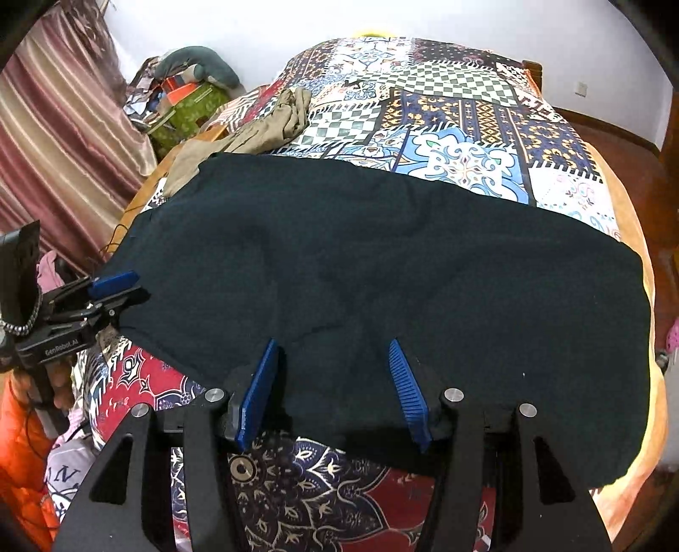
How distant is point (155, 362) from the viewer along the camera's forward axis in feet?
0.42

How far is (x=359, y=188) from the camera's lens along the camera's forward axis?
0.19m

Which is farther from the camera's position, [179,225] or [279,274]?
[179,225]

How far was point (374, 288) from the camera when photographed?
0.466 feet

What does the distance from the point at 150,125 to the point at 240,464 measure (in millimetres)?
1989

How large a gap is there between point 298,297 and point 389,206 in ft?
0.29

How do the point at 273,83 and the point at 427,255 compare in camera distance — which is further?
the point at 273,83

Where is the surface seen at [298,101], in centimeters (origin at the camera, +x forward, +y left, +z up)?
(35.2, 5.3, 30.0)

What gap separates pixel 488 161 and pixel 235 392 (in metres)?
0.28

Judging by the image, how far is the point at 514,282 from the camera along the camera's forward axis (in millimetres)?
128

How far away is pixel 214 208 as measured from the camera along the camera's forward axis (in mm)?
215

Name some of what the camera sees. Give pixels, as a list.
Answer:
- curtain [55,140]

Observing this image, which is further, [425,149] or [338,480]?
[425,149]

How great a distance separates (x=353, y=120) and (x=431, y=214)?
23.0cm

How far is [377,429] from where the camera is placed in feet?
0.32

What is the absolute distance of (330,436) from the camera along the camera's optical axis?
0.10m

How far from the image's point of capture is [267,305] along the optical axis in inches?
5.84

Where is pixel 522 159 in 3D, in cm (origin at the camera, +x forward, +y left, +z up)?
(19.8, -20.0, 13.1)
